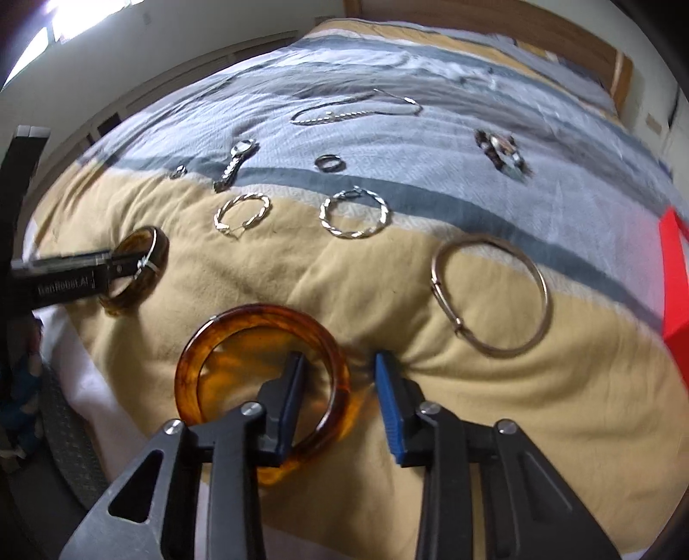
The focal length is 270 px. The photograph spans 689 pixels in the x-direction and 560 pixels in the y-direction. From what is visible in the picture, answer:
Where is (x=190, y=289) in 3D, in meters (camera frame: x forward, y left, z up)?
(0.126, 0.080, 0.000)

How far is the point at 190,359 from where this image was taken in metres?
0.099

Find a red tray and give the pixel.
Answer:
[676, 276]

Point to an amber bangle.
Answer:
[215, 340]

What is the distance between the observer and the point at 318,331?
103mm

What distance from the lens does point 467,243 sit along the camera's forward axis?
0.131m

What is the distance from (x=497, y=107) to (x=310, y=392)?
0.424 m

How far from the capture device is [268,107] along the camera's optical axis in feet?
0.874

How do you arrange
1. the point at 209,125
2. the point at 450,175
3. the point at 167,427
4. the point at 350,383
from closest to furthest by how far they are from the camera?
the point at 167,427
the point at 350,383
the point at 450,175
the point at 209,125

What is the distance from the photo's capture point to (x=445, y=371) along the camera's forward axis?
95 millimetres

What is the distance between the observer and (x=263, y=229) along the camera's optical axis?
14.7cm

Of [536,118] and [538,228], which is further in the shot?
[536,118]

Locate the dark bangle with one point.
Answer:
[144, 259]

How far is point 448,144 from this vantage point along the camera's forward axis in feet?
0.624

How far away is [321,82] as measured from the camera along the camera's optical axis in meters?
0.315

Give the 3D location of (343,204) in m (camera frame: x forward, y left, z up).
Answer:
(0.154, -0.002, 0.052)

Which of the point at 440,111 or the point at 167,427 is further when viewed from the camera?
the point at 440,111

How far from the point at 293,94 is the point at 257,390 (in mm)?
371

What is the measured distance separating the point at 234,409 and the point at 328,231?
10.2 centimetres

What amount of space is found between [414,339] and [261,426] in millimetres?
68

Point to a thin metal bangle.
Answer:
(538, 276)
